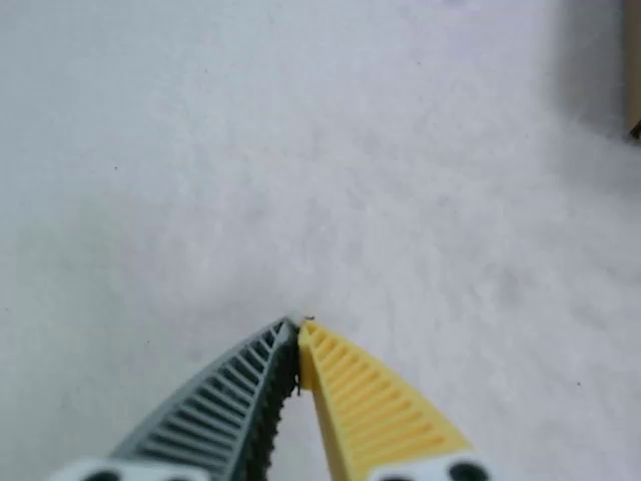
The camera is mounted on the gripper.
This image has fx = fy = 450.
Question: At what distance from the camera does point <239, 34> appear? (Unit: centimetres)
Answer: Approximately 24.2 centimetres.

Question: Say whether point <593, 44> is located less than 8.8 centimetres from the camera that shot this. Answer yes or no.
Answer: No

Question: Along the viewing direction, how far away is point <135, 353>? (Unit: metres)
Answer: It's roughly 0.179 metres from the lens.

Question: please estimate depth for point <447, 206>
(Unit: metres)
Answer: Roughly 0.185 metres from the viewpoint.

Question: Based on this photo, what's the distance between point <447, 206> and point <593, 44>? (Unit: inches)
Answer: Around 4.2 inches.

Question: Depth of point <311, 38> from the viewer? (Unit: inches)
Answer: The camera is 9.2 inches from point <311, 38>.

